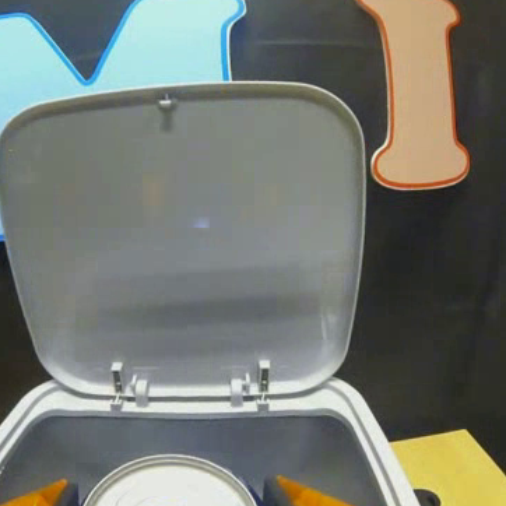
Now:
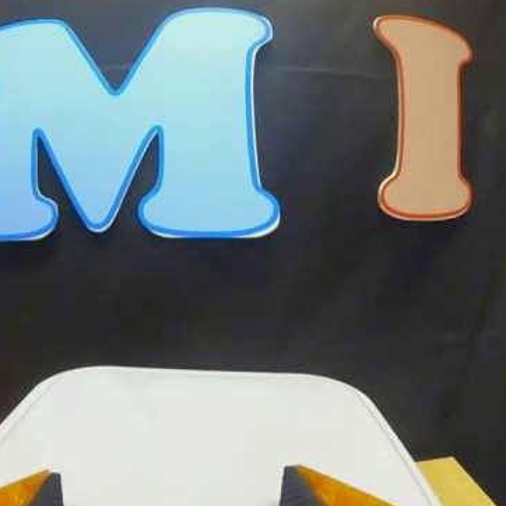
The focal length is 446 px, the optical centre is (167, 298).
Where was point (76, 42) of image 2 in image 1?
[43, 34]
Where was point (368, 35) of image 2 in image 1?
[347, 3]
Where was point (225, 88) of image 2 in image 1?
[201, 68]
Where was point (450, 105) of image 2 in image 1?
[440, 69]
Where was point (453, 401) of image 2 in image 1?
[463, 373]
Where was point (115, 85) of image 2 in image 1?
[87, 75]
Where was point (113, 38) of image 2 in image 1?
[81, 27]
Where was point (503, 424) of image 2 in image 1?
out of view
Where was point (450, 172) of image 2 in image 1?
[446, 138]
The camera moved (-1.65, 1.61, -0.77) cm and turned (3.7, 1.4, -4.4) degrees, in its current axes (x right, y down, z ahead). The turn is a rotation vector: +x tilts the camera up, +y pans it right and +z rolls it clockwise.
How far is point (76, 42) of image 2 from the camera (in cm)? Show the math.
Match in image 1: (43, 34)
Lens distortion: too large to triangulate
Estimated depth ≈ 40.8 cm
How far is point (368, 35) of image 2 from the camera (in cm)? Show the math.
Match in image 1: (347, 3)
Lens distortion: too large to triangulate
Estimated depth ≈ 40.1 cm
